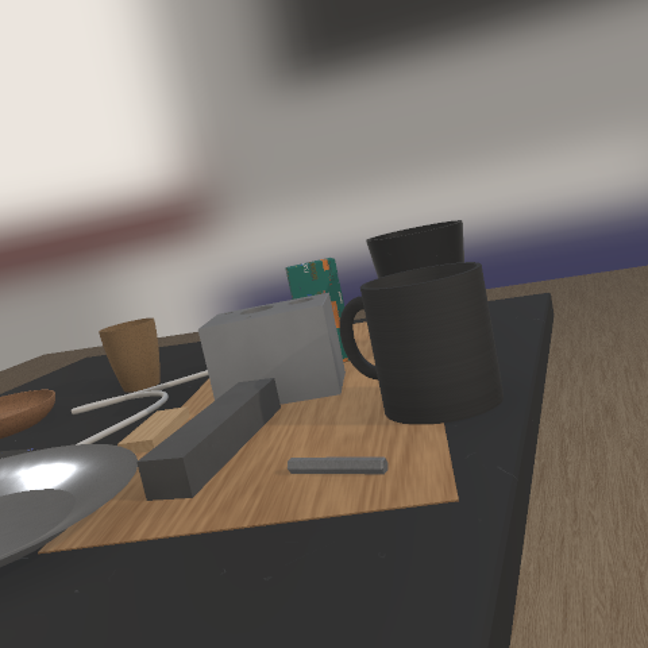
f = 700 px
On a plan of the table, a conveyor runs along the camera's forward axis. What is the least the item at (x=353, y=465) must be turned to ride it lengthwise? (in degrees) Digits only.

62

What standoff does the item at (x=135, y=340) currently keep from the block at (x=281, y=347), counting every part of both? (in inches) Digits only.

5

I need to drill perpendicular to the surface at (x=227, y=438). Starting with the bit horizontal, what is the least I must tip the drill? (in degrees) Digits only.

0

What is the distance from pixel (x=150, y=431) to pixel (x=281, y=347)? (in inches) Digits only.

5

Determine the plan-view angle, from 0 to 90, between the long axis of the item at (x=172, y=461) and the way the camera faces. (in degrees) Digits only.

18

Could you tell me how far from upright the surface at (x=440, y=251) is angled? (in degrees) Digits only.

7

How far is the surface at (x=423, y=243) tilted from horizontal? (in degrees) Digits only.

83

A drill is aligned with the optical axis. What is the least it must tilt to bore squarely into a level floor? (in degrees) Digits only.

80

